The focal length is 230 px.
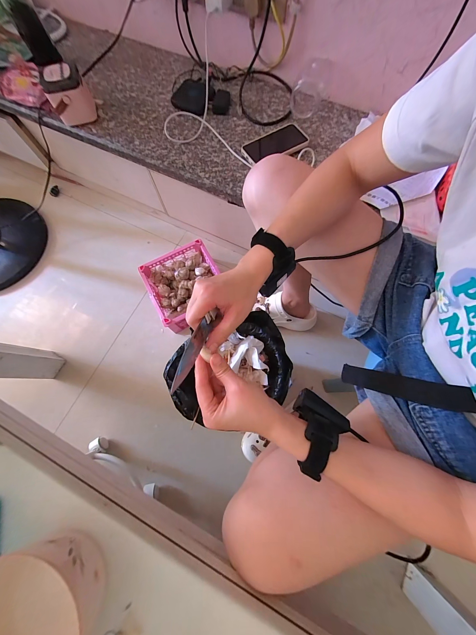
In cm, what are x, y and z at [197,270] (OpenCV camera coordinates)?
(-12.7, -14.8, 71.7)

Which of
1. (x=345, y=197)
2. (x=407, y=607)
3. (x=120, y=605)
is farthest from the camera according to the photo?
(x=407, y=607)

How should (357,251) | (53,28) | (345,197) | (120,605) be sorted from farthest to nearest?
(53,28), (357,251), (345,197), (120,605)

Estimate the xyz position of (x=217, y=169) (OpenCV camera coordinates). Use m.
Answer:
(-0.052, -0.368, 0.570)

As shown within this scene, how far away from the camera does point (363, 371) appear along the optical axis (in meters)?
0.380

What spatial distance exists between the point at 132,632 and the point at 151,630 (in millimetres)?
17

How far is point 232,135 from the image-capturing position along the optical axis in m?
0.610

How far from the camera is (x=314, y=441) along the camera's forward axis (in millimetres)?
252

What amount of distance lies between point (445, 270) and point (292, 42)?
2.440 ft

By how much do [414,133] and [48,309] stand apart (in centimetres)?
105.6

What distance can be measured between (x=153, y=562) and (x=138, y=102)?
0.970 m

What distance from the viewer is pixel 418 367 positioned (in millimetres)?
303

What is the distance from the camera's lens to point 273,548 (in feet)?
0.756

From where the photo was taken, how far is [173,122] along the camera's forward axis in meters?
0.617

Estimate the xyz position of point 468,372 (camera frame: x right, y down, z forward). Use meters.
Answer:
(0.219, 0.053, 0.217)

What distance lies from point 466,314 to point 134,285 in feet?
2.826

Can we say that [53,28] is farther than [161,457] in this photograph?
Yes

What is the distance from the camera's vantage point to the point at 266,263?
0.295 meters

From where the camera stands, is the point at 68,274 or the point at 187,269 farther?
the point at 68,274

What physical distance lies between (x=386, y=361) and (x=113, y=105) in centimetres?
95.1

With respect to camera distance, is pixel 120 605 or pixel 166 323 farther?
pixel 166 323

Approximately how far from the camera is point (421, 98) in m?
0.202

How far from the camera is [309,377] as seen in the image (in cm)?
72.5
